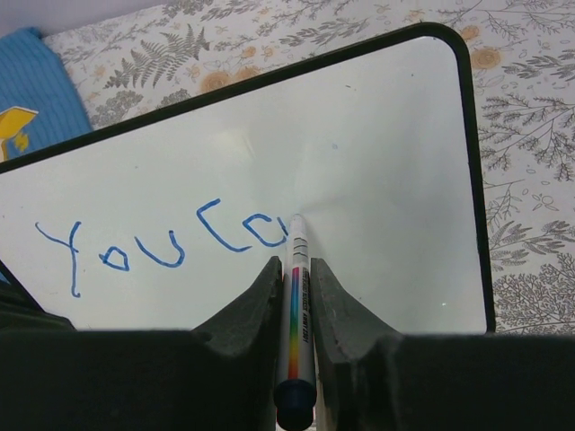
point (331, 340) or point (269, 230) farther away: point (269, 230)
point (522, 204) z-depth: 12.4 inches
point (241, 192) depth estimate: 8.5 inches
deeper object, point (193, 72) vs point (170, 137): point (193, 72)
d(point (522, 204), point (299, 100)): 9.2 inches
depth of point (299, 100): 7.4 inches
